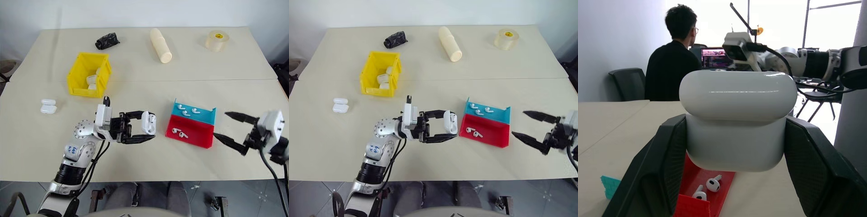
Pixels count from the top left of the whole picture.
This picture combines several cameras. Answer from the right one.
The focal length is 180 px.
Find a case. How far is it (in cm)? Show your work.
Pixel: (736, 122)
Opposite edges: (686, 119), (785, 122)
Size in the image = sqrt((785 - 686)^2 + (122 - 119)^2) = 99 px
Real size: about 5.0 cm
Depth = focal length * real size / size in the image = 180 * 5.0 / 99 = 9.1 cm
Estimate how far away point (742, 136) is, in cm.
8.7
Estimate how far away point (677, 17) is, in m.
0.954
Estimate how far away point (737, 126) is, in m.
0.086
